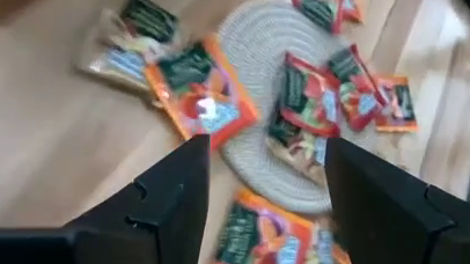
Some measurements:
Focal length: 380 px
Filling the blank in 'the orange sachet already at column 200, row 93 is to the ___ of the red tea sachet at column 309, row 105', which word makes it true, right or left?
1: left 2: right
1
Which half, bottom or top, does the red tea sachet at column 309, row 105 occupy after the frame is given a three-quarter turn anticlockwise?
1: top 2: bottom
2
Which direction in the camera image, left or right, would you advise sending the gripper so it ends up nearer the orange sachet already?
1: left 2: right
1
